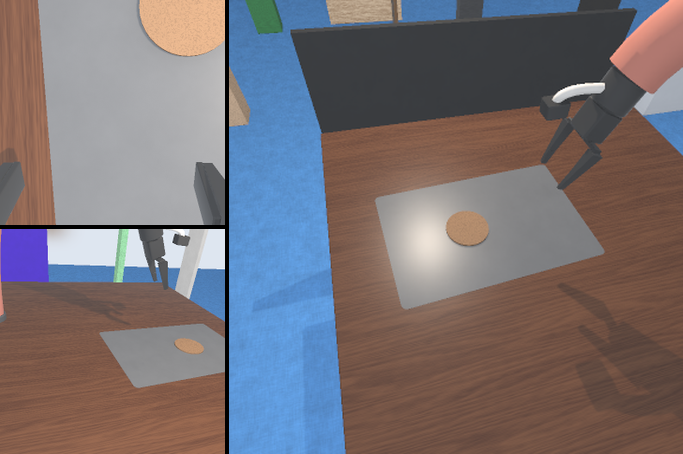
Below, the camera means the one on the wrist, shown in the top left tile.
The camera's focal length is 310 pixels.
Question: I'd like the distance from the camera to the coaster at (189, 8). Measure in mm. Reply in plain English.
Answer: The distance between the lens and the coaster at (189, 8) is 290 millimetres.

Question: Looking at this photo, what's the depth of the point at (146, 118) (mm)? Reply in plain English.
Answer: Relative to the camera, the point at (146, 118) sits at a depth of 300 millimetres.

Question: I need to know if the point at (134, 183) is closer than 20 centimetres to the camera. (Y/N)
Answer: N

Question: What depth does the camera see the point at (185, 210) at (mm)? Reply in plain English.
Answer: From the lens, the point at (185, 210) is about 297 millimetres away.

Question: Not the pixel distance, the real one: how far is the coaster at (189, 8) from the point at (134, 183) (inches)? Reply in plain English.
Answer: Going straight from the coaster at (189, 8) to the point at (134, 183) covers 7.0 inches.

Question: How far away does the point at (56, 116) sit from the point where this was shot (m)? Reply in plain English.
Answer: The estimated depth of the point at (56, 116) from the camera is 0.310 metres.

